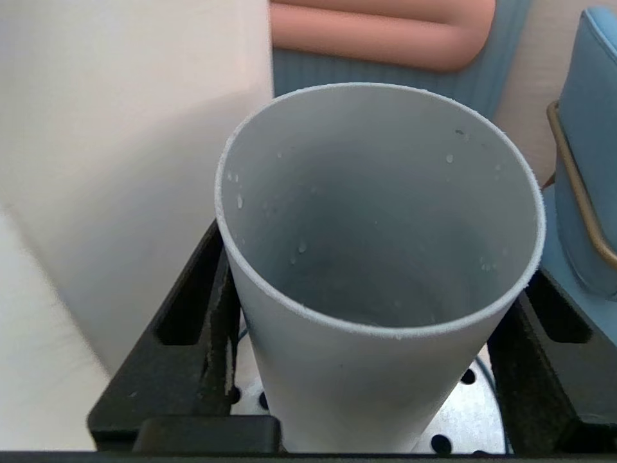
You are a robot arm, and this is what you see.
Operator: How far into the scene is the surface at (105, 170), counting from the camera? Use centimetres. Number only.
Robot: 11.8
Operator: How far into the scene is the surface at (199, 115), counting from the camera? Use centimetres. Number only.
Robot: 13.6
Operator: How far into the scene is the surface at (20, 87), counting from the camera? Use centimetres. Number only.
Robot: 9.4
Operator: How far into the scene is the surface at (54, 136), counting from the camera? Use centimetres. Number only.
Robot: 10.4
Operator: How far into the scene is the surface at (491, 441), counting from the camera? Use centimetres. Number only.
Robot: 16.6
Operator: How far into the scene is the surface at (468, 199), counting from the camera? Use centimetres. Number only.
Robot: 11.2
